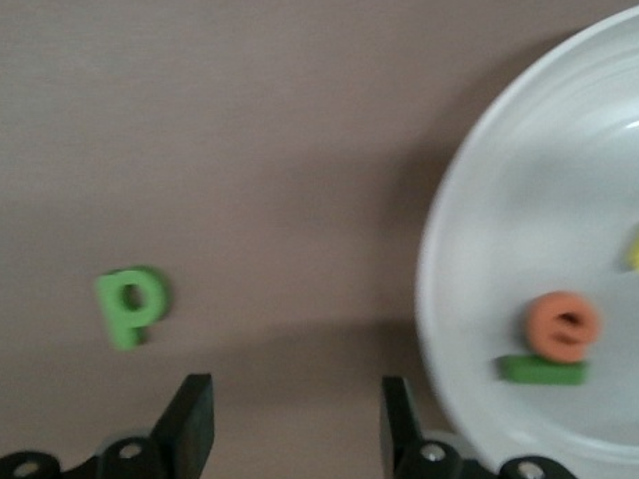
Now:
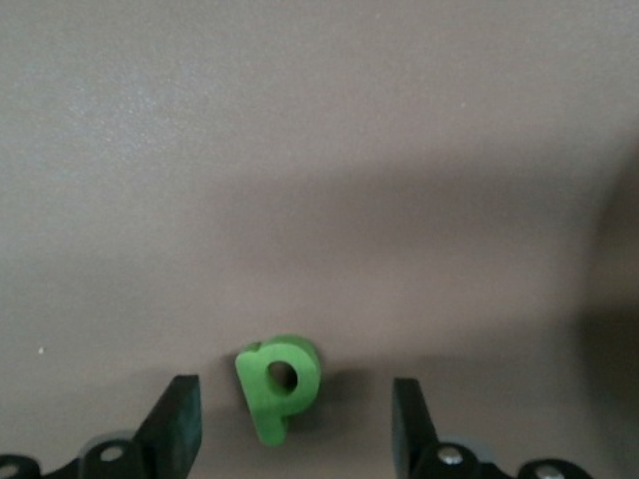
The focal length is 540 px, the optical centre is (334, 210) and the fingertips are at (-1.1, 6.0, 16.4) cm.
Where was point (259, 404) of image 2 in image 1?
[112, 316]
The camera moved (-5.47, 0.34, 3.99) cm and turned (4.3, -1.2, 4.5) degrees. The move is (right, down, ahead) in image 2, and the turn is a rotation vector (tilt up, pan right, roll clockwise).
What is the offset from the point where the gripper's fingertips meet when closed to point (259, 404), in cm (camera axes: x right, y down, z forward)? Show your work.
Match in image 1: (112, 316)
Lens distortion: small
With the camera's turn undone = (112, 316) rotated by (-4.3, 1.2, -4.5) degrees = (132, 375)
Parallax in x = 132 - 259 = -127 px
Pixels from centre = 132 - 334 = -202 px
Depth = (focal length · move right - pixels from centre · move ahead) / parallax = (540 · (-5.47) - (-202) · 3.99) / (-127) = (-2953.8 - (-805.98)) / (-127) = -2147.82 / (-127) = 16.9 cm
Right of the camera = (x - centre x) · depth / focal length = (259 - 334) · 16.9 / 540 = -2.3 cm
Down from the camera = (y - centre y) · depth / focal length = (404 - 210) · 16.9 / 540 = 6.1 cm
Offset = (right, down, depth) - fingertips = (-2.3, 6.1, 16.9) - (-1.1, 6.0, 16.4) = (-1.2, 0.1, 0.5) cm
Would closing now pinch that exact spot? maybe
